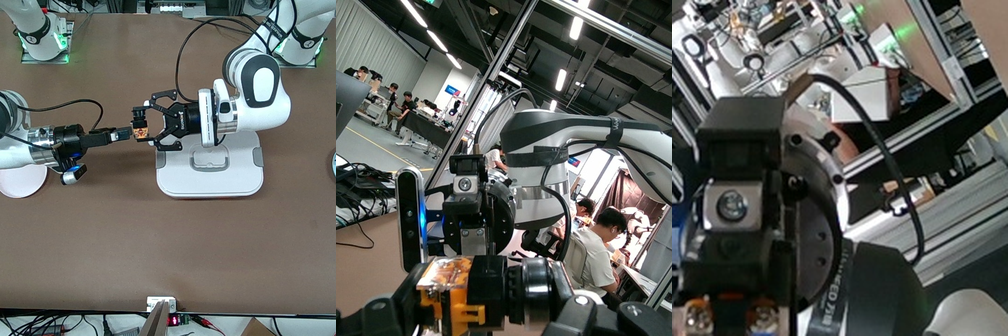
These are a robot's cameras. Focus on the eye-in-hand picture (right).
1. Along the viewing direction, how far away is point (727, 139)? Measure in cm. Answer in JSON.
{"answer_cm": 29.0}
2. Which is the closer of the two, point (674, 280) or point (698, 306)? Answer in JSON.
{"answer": "point (698, 306)"}
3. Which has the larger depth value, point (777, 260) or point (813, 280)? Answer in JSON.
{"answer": "point (813, 280)"}
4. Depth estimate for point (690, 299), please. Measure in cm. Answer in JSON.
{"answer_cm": 27.4}
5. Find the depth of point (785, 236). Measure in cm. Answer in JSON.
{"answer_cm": 33.6}
